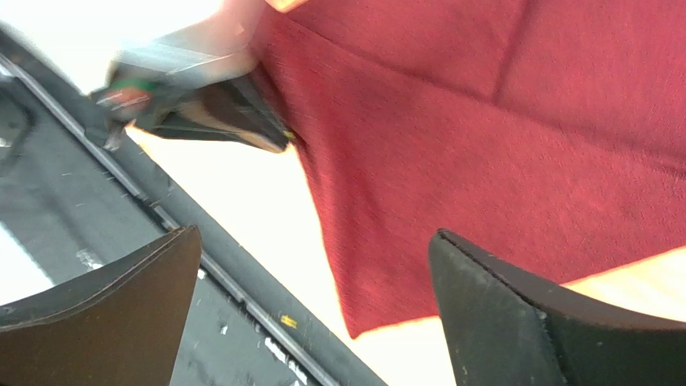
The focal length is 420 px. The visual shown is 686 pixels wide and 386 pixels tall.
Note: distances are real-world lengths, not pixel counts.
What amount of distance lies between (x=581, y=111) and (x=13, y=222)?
43.2cm

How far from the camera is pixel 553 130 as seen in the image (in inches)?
9.48

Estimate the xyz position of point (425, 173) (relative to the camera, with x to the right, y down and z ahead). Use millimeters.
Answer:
(50, -12, 255)

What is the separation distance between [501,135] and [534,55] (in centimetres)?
4.8

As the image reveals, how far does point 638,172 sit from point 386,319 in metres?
0.164

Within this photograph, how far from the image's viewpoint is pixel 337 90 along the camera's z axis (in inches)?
10.46

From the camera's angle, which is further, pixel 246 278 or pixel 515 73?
pixel 246 278

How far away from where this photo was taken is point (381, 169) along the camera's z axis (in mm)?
261

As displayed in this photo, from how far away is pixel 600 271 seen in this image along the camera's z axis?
0.240 metres

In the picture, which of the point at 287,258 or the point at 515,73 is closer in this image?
the point at 515,73

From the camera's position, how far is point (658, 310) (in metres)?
0.236

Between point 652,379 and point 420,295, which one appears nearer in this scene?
point 652,379

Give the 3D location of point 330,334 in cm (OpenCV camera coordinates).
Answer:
(-0.9, 9.6, 28.3)

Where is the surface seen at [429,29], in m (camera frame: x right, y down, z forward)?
(0.052, -0.098, 0.252)

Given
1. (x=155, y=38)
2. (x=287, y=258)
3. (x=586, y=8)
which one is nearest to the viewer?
(x=155, y=38)

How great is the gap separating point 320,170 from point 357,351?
0.123 metres

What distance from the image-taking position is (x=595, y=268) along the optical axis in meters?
0.240

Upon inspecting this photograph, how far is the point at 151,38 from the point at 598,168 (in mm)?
233

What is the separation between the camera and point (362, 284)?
0.266 m

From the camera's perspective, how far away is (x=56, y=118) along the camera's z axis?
319mm

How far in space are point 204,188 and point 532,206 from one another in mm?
215

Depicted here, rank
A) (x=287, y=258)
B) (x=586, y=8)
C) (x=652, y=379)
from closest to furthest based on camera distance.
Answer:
(x=652, y=379), (x=586, y=8), (x=287, y=258)

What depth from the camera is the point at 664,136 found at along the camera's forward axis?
0.229 meters
